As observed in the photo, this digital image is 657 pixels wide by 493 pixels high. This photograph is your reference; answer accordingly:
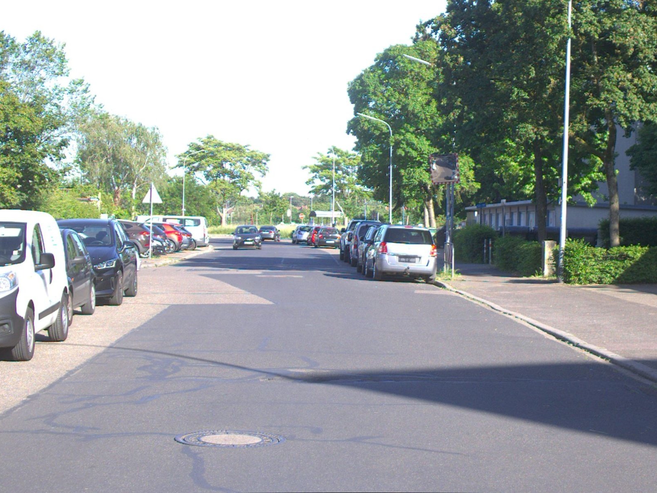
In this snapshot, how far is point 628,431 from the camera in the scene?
10959mm

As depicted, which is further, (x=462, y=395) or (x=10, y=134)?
(x=10, y=134)

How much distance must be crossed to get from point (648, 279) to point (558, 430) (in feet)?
84.8

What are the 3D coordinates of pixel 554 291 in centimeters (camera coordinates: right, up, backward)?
(538, -107, -3351)

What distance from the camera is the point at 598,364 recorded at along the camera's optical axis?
1683 cm

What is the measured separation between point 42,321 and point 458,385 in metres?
5.05

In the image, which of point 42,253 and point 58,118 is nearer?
point 42,253

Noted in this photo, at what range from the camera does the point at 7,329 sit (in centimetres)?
1545

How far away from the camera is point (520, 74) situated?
37.8 metres

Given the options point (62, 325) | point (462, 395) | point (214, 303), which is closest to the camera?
point (462, 395)

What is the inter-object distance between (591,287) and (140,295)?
39.3 ft

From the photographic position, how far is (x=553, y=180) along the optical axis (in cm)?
4827

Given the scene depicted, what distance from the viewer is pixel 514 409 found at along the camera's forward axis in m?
12.0

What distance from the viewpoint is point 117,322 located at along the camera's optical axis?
859 inches

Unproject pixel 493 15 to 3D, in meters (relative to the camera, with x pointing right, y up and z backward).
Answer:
(4.67, 6.47, -39.67)

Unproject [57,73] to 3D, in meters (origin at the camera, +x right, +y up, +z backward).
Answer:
(-12.82, 8.15, -66.79)

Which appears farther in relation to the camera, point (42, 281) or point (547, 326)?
point (547, 326)

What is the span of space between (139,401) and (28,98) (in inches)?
1986

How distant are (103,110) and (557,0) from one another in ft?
108

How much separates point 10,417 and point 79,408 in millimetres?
665

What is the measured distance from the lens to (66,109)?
66569 millimetres

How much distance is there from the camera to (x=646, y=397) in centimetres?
1344

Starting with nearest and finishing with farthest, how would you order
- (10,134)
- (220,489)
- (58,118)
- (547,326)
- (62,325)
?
1. (220,489)
2. (62,325)
3. (547,326)
4. (10,134)
5. (58,118)
